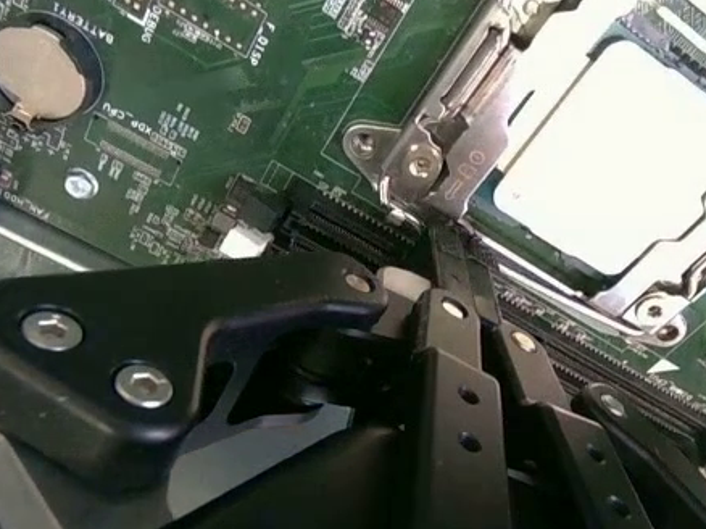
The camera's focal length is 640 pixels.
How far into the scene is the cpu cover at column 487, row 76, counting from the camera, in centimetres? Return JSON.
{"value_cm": 12.9}

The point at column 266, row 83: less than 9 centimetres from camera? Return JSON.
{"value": false}

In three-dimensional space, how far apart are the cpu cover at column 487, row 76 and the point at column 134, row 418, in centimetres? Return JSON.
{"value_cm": 9.6}

